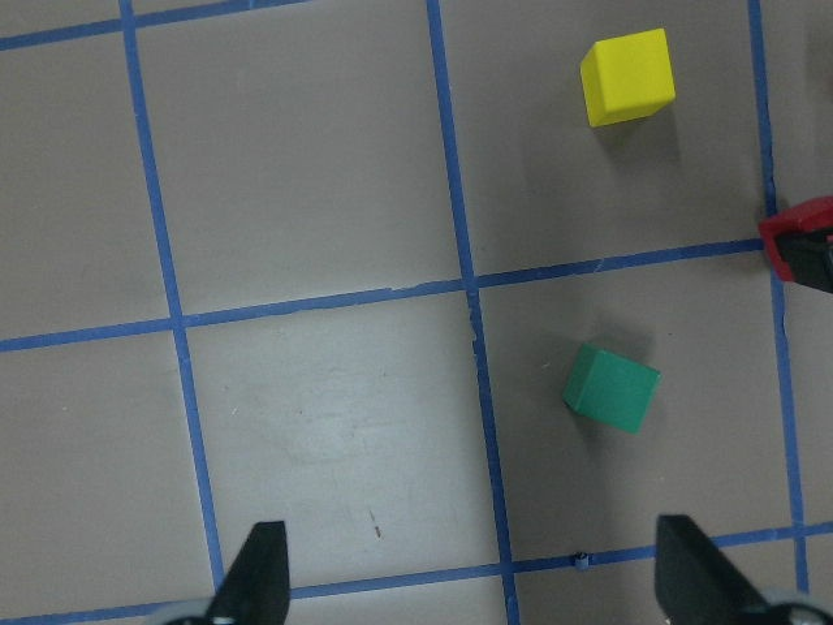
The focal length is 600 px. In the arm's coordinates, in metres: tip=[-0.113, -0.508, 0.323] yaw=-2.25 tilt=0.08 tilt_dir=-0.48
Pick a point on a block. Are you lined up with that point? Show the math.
Block: pixel (626, 70)
Spot straight below the gripper: (445, 372)
Gap right in the picture ≈ 0.129 m
Gap up in the picture ≈ 0.216 m
Picture right, in the arm's axes = (cos(yaw), sin(yaw)) = (cos(-2.25), sin(-2.25)) = (-0.628, -0.778)
Picture up, in the arm's axes = (-sin(yaw), cos(yaw)) = (0.778, -0.628)
Move = gap right × picture right + gap up × picture up = 0.129 × (-0.628, -0.778) + 0.216 × (0.778, -0.628) = (0.087, -0.236) m
Goal = tip + move = (-0.113, -0.508) + (0.087, -0.236) = (-0.026, -0.744) m
Distance to move = √(0.087² + (-0.236)²) = 0.252 m
Lined up (within 0.02 m)? 0.252 ≥ 0.02, so no
